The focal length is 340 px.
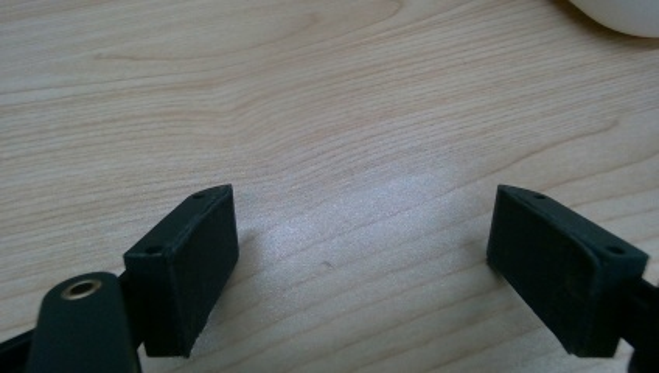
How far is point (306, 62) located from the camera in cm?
14.4

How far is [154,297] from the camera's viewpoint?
5.8cm

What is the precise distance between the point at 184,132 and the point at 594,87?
16.7 centimetres

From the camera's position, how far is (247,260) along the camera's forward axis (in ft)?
0.34

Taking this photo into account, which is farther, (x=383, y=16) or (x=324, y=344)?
(x=383, y=16)

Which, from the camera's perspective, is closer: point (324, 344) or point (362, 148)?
point (324, 344)

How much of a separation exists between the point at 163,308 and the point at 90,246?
66 millimetres

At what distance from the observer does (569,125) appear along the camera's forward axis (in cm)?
12.9

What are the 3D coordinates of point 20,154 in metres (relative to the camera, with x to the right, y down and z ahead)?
(-0.112, -0.011, 0.122)

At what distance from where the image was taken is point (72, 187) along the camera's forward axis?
0.12 metres

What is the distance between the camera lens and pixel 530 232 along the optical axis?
7.3cm

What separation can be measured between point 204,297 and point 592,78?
17.0cm

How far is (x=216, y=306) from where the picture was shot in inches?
3.84

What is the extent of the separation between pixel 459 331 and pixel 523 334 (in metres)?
0.02

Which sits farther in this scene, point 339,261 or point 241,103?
point 241,103

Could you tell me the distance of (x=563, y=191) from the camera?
0.378 ft

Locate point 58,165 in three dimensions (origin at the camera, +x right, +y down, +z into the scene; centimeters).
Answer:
(-9.7, -0.7, 12.0)
